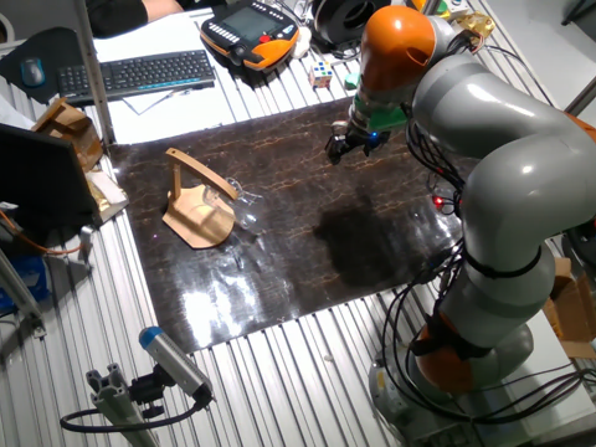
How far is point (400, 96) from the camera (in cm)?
106.4
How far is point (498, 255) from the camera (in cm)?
75.3
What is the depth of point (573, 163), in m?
0.697
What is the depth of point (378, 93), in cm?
105.8
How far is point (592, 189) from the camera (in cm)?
69.5
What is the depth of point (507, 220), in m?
0.703
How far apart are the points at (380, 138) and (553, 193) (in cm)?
64.3
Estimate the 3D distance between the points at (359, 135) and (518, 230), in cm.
54.2
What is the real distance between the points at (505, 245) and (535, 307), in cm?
17.1
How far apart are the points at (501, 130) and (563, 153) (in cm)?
11.6
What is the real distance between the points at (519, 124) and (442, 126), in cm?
10.5
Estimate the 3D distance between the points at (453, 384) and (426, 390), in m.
0.055
